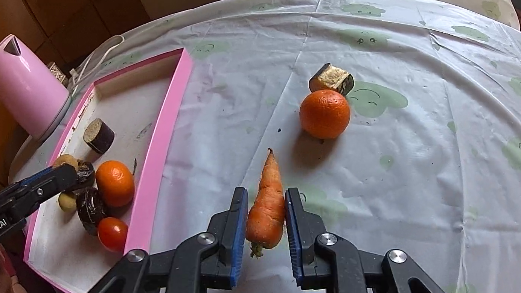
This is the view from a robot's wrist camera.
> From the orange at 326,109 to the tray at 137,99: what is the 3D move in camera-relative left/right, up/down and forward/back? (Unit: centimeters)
Left: 21.6 centimetres, up: 2.9 centimetres, forward: 11.7 centimetres.
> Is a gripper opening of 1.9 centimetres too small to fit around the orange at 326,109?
Yes.
